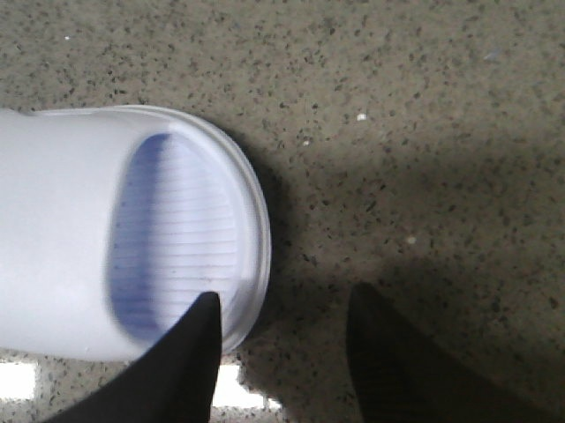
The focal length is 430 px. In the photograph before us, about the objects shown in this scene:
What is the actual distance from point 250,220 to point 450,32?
0.363ft

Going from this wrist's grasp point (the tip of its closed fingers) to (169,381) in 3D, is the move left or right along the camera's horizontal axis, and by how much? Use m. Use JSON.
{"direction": "left", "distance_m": 0.020}

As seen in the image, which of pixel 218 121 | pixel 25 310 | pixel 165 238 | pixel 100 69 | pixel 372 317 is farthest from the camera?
pixel 100 69

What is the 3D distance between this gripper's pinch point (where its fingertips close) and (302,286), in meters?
0.047

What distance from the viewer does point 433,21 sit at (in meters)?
0.176

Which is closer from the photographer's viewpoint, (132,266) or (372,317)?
(372,317)

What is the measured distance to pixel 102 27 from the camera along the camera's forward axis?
21.3cm

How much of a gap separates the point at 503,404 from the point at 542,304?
0.321 feet

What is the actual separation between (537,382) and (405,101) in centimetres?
10.8

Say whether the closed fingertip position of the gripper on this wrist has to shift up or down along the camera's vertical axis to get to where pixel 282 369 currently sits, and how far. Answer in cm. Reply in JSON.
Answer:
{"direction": "down", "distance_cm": 3.0}

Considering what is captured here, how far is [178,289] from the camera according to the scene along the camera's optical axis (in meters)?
0.153

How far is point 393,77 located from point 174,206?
0.100 meters

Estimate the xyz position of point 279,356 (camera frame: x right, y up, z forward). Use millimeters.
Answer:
(-2, -57, 160)

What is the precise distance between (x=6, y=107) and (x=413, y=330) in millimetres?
219

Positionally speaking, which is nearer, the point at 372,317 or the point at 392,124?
the point at 372,317

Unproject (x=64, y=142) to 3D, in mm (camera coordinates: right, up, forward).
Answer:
(-76, 21, 151)

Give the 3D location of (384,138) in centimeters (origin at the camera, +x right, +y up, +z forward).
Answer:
(3.9, 2.5, 17.0)

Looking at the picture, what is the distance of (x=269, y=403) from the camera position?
0.157 metres

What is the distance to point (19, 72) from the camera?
21.8 cm

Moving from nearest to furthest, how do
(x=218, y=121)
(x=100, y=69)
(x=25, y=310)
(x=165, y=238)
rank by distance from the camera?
1. (x=25, y=310)
2. (x=165, y=238)
3. (x=218, y=121)
4. (x=100, y=69)

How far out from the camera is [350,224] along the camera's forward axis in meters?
0.165

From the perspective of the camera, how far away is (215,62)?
0.195 meters

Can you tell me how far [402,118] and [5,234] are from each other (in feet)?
0.475

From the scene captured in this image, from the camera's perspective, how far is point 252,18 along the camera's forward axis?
19.6 centimetres

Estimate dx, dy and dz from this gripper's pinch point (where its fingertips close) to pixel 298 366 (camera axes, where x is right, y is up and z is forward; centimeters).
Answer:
(0.4, -2.8, 4.1)

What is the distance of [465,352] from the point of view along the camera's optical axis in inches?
5.76

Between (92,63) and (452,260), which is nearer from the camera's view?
(452,260)
